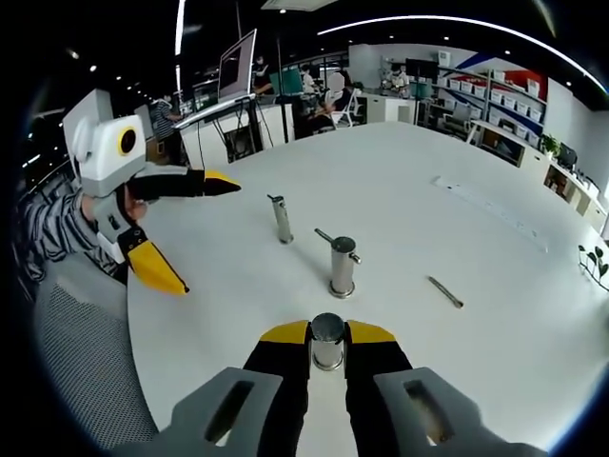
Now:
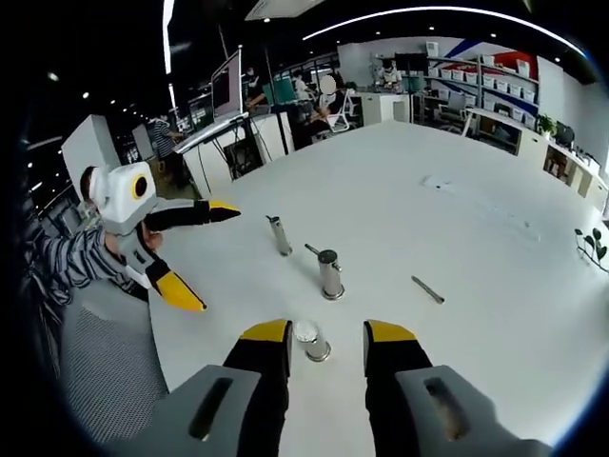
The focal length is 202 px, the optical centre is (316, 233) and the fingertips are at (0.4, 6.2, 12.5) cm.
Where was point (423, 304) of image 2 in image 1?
[440, 308]
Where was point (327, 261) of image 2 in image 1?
[344, 250]
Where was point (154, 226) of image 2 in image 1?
[139, 193]
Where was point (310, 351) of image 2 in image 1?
[319, 358]
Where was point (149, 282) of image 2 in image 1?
[121, 253]
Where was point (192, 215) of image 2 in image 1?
[184, 185]
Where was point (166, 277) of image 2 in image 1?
[140, 248]
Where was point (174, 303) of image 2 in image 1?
[149, 281]
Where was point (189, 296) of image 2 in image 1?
[169, 275]
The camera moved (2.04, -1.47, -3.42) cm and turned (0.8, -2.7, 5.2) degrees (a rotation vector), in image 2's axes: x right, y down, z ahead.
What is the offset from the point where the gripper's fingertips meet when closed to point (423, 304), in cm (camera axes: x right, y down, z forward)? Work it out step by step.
In image 1: (440, 308)
Lens distortion: too large to triangulate
Depth ≈ 19.9 cm
Right of the camera ≈ 12.3 cm
Down from the camera ≈ 8.2 cm
From the fingertips = (right, down, depth) − fingertips = (12.3, 8.2, 19.9) − (0.4, 6.2, 12.5) = (11.9, 2.0, 7.4) cm
If I closed now, would that point be between the fingertips? no
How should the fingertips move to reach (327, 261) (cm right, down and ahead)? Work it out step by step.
In image 1: (344, 250)
Lens distortion: small
Without the rotation = (344, 250) rotated by (-0.8, 2.7, -5.2) degrees = (355, 250)
Shift in x = 355 − 327 = 28 px
Pixels from centre = 355 − 316 = 39 px
Depth = (focal length × move right − pixels from centre × move ahead) / shift = (202 × 2.04 − 39 × (-3.42)) / 28 = (412.08 − (-133.38)) / 28 = 545.46 / 28 = 19.5 cm
Right of the camera = (x − centre x) × depth / focal length = (327 − 316) × 19.5 / 202 = 1.1 cm
Down from the camera = (y − centre y) × depth / focal length = (261 − 233) × 19.5 / 202 = 2.7 cm
From the fingertips = (right, down, depth) − fingertips = (1.1, 2.7, 19.5) − (0.4, 6.2, 12.5) = (0.7, -3.5, 7.0) cm
If I closed now, would that point be between the fingertips? no
